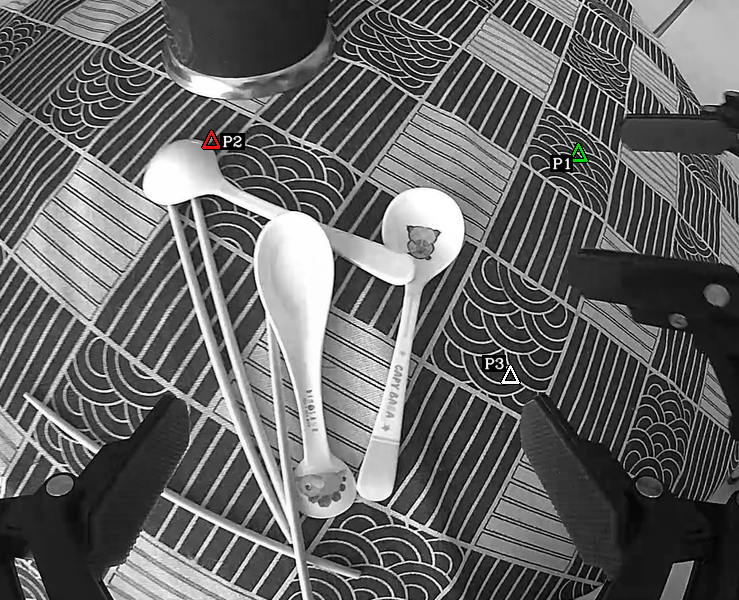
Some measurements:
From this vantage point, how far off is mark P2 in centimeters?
21 cm
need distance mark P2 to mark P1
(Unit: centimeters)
25 cm
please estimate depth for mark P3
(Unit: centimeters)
21 cm
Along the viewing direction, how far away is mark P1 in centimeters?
26 cm
